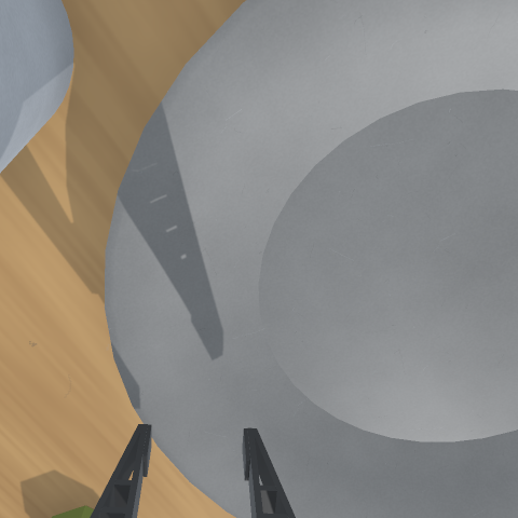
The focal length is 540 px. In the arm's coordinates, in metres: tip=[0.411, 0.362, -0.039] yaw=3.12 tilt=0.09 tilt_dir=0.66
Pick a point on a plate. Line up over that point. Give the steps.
Plate: at (400, 259)
Where the gripper would land: (200, 409)
Error right in the image: about 0.061 m
Error up in the image: about 0.057 m
Image right, in the arm's axes = (cos(yaw), sin(yaw)) = (cos(3.12), sin(3.12)) = (-1.000, 0.022)
Image up, in the arm's axes = (-sin(yaw), cos(yaw)) = (-0.022, -1.000)
Move = error right * image right + error up * image up = 0.061 * (-1.000, 0.022) + 0.057 * (-0.022, -1.000) = (-0.062, -0.056) m
Goal = tip + move = (0.411, 0.362) + (-0.062, -0.056) = (0.349, 0.306) m
Length of the move = sqrt((-0.062)^2 + (-0.056)^2) = 0.084 m
Lined up before moving (within 0.02 m)? 0.084 >= 0.02, so no
